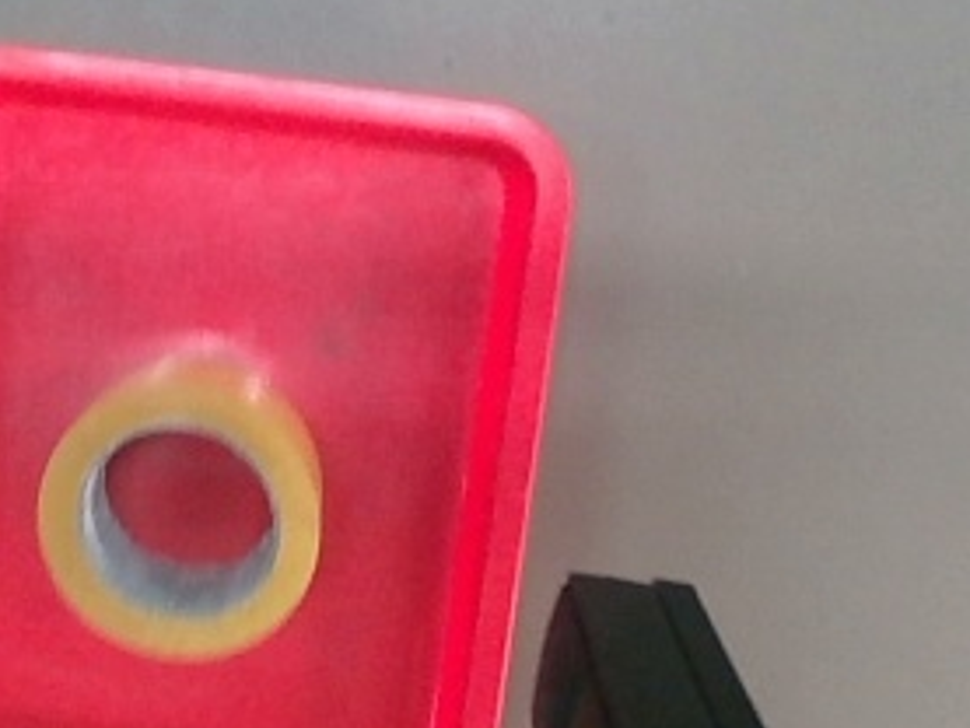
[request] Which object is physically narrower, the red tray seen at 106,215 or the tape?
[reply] the tape
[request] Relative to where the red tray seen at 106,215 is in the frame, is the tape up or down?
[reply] down
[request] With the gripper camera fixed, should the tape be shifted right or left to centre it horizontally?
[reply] right
